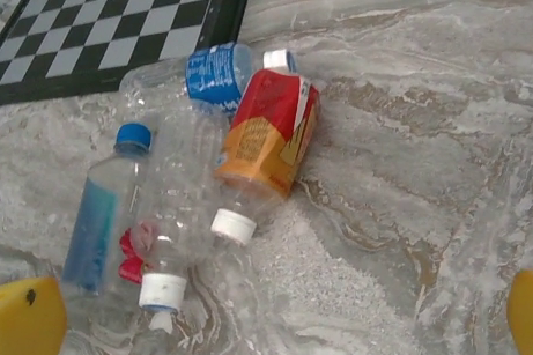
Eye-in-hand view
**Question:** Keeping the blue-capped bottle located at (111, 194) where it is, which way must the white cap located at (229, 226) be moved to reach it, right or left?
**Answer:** left

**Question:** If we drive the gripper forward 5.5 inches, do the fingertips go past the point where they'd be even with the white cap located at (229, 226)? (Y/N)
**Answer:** N

